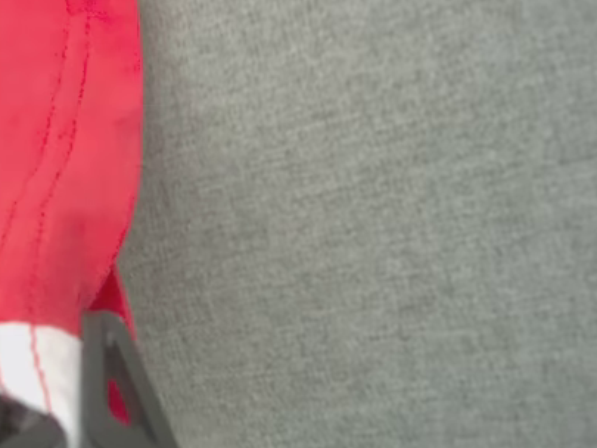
Q1. Is the spot at pixel (112, 199) less than 8 cm out from the lens? Yes or no?
A1. No.

Q2. Compute the depth of the spot at pixel (224, 112) in camera coordinates. Answer in a sentence.
A2. Its depth is about 16.9 cm.

Q3. Estimate depth: the spot at pixel (254, 339). Tell me briefly.
A3. Maybe 15.5 cm.

Q4. Need depth of the spot at pixel (577, 233) from the camera. Answer in a sentence.
A4. I'd say 15.0 cm.

